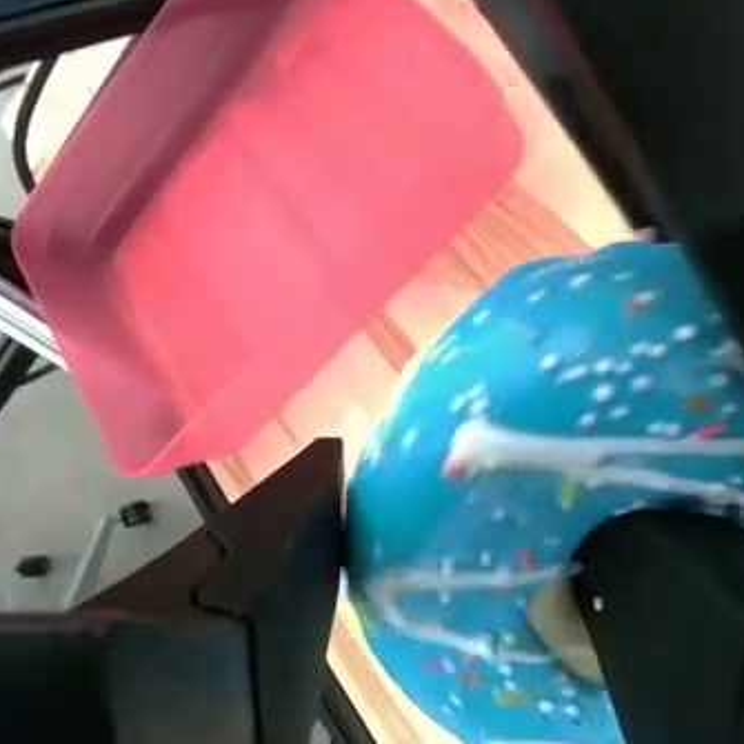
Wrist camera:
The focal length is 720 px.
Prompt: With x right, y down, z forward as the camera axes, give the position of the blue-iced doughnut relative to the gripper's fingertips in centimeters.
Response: [1.1, -1.2, -3.2]

